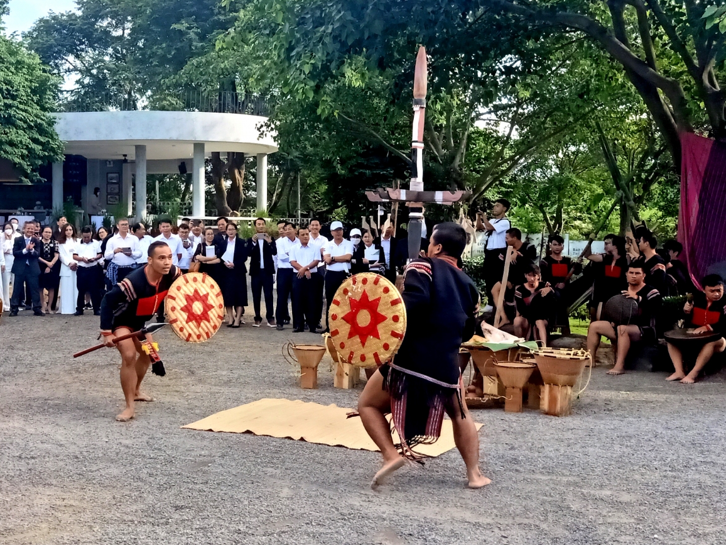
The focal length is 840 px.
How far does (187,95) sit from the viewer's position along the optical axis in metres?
30.1

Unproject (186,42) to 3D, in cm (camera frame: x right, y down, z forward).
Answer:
(-689, -899, 3275)

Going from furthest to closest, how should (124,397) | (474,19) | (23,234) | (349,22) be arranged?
(23,234) → (474,19) → (349,22) → (124,397)

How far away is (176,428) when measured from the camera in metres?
6.78

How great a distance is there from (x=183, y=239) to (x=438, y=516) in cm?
1086

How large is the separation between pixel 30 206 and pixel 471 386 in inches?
1166

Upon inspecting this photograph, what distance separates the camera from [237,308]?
45.1 ft

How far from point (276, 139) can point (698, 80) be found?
44.7 ft

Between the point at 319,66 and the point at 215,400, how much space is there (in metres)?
4.28

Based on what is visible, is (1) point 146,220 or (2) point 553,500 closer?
(2) point 553,500

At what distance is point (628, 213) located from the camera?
1887 cm

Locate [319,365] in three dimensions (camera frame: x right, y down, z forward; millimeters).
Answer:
(-522, 1129, 10164)

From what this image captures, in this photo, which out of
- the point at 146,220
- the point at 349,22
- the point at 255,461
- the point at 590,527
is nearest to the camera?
the point at 590,527

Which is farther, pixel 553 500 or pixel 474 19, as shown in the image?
pixel 474 19

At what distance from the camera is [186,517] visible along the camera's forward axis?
458cm

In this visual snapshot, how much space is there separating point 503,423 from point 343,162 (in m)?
16.3

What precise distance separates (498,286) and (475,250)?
11684 millimetres

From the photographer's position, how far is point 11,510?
4695mm

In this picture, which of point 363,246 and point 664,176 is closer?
point 363,246

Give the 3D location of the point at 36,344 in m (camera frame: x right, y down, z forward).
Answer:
(-4.50, 0.99, 11.54)

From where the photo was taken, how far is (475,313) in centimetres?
539

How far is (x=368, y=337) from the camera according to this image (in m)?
5.13

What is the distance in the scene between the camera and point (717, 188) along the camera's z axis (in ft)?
34.0
